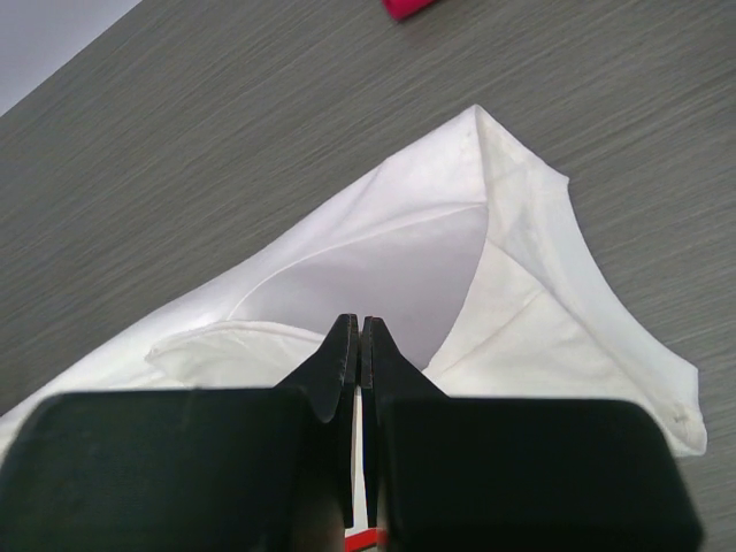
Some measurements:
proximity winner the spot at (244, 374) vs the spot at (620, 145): the spot at (620, 145)
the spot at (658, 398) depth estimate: 27 centimetres
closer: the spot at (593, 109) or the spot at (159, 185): the spot at (593, 109)
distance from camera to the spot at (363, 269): 34 centimetres
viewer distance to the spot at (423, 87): 37 centimetres
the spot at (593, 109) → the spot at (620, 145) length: 3 centimetres
